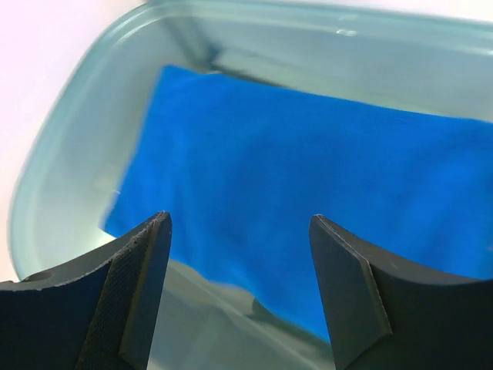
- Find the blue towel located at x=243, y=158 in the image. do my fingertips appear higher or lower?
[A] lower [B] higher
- [A] lower
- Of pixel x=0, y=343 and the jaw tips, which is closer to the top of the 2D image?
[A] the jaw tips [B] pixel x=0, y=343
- [A] the jaw tips
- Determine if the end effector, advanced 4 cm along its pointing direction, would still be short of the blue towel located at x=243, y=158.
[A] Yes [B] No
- [A] Yes
